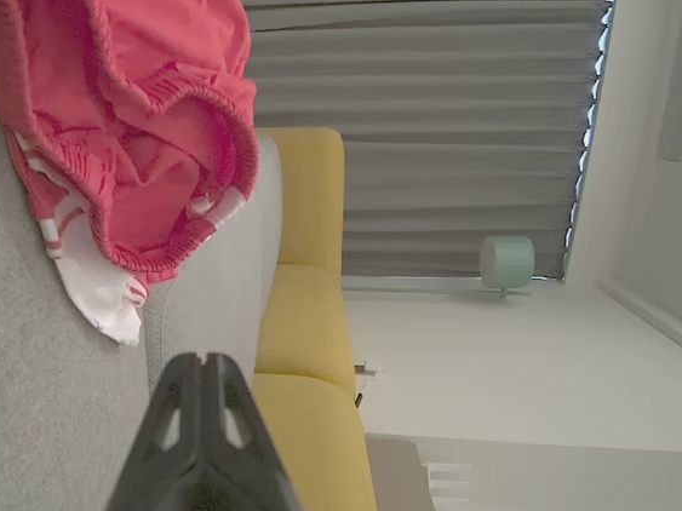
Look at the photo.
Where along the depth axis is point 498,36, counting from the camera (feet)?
11.9
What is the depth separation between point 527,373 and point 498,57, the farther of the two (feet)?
3.3
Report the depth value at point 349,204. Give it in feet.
12.5
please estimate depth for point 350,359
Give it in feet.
6.7
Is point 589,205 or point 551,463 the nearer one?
point 551,463
